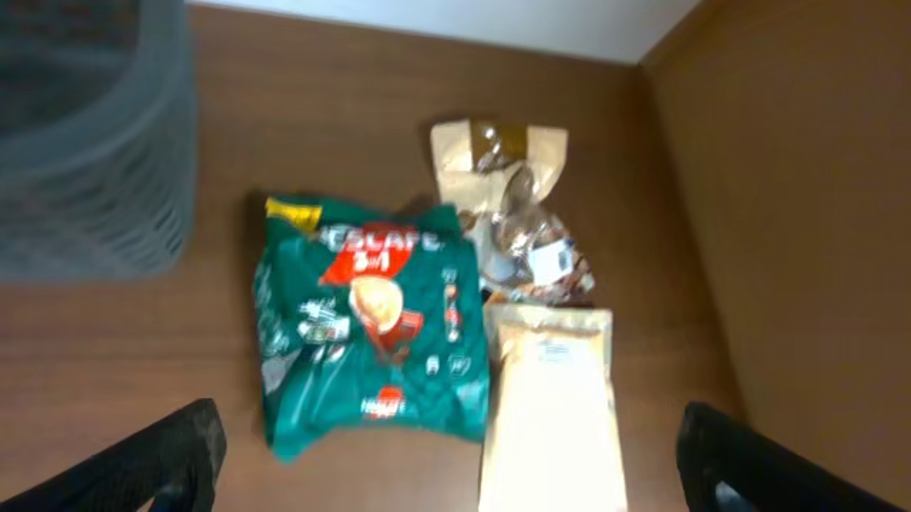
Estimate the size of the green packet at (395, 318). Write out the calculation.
Physical size: about 19.6 cm
Opposite edges: (258, 330), (481, 311)
Size in the image = sqrt((481 - 258)^2 + (330 - 311)^2) = 224 px
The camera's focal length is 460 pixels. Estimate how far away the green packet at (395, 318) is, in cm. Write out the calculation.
Distance = focal length * physical size / size in the image = 460 * 19.6 / 224 = 40.2 cm
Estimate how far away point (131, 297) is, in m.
0.406
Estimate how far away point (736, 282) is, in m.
0.585
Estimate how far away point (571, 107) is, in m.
0.652
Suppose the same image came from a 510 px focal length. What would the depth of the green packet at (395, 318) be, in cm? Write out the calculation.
Distance = focal length * physical size / size in the image = 510 * 19.6 / 224 = 44.6 cm
